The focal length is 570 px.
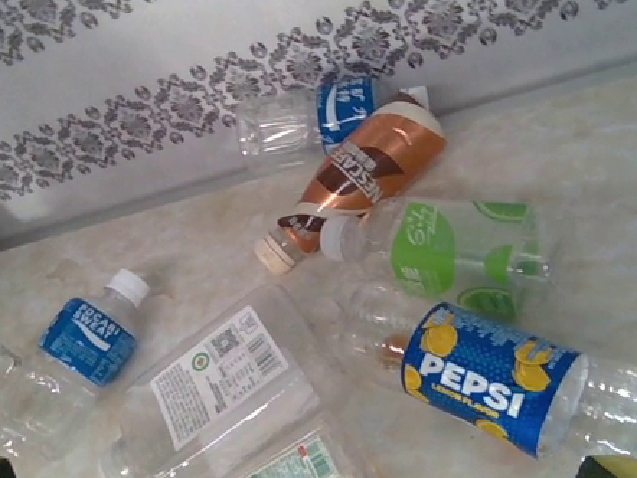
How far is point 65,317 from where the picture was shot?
41.9 centimetres

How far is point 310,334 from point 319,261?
0.111 m

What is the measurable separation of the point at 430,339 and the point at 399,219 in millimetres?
90

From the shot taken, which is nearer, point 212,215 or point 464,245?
point 464,245

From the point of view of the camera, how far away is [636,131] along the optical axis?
1.327 ft

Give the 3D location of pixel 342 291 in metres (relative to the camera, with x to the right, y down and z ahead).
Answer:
(0.014, 0.033, 0.351)

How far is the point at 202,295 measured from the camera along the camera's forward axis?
47.2 centimetres

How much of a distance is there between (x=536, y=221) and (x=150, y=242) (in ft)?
1.184

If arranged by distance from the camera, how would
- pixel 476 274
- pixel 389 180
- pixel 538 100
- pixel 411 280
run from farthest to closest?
pixel 538 100, pixel 389 180, pixel 411 280, pixel 476 274

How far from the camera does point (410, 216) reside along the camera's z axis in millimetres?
358

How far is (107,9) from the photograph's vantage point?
0.461 meters

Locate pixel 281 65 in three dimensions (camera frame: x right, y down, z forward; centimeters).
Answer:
(-3.2, -14.9, 49.5)

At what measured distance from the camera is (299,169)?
1.715ft

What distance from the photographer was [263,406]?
325mm

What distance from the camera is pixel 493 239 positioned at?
32.4cm

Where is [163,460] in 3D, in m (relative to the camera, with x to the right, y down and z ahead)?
(-0.092, 0.131, 0.324)

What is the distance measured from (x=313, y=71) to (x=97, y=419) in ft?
1.115

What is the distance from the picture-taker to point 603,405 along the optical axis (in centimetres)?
28.8

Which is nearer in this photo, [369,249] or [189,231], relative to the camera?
[369,249]

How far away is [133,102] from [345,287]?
305 millimetres

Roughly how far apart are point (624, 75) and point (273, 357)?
340 mm

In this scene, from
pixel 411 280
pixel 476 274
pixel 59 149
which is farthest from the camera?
pixel 59 149

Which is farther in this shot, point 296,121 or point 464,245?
point 296,121
